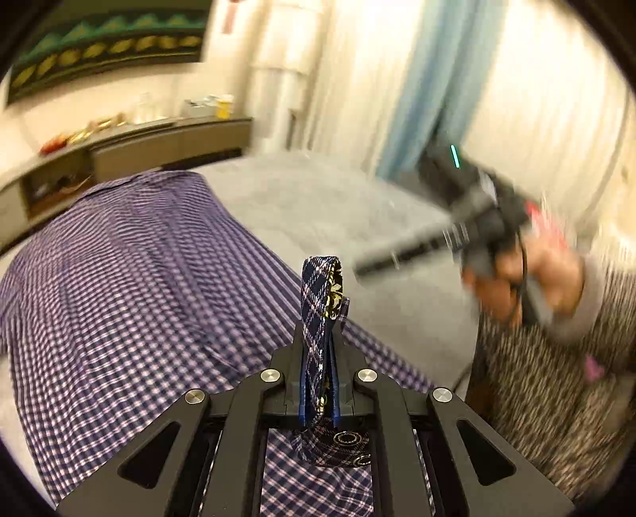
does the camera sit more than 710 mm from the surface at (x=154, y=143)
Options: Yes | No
Yes
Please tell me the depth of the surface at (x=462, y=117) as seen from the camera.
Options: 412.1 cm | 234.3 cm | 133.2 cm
133.2 cm
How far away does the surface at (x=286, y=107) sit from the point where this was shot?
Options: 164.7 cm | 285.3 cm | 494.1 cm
164.7 cm
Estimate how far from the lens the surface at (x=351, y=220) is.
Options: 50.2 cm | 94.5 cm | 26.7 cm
50.2 cm
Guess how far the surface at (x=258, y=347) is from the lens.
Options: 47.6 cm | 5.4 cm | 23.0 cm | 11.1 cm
23.0 cm
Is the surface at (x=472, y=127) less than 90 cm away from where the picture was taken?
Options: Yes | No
No
